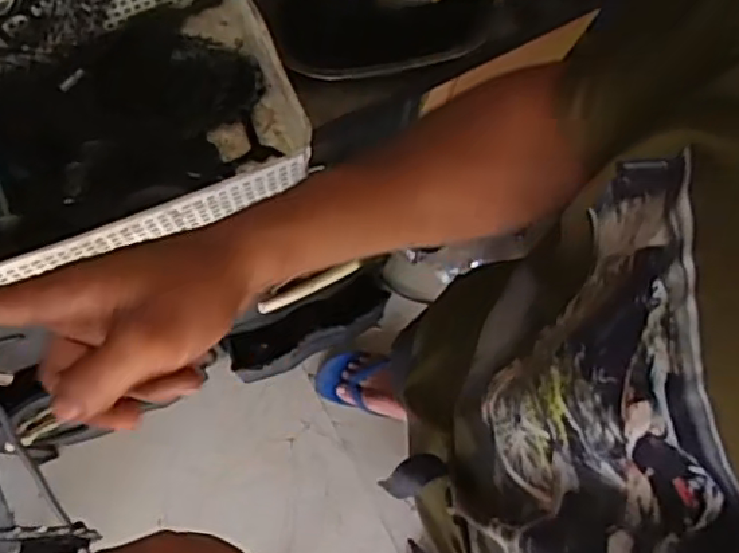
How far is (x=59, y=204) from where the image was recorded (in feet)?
2.070

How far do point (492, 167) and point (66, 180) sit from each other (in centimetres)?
39.3

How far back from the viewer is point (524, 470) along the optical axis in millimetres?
403

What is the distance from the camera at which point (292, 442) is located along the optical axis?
1432 mm

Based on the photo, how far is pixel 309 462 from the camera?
1430mm

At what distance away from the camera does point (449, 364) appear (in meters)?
0.628

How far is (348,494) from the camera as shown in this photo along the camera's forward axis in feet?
4.672

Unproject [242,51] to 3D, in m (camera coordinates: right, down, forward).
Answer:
(-0.121, -0.210, 0.691)

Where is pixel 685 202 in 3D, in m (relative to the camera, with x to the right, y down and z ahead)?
(0.111, -0.028, 0.287)

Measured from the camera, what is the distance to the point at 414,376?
0.655 metres

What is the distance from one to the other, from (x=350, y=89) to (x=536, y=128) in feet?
0.958

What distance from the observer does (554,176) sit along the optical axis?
441mm

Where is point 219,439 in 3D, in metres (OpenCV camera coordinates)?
(-0.283, 0.296, 1.403)

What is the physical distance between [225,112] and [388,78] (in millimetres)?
149

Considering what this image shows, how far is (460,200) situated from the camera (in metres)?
0.430
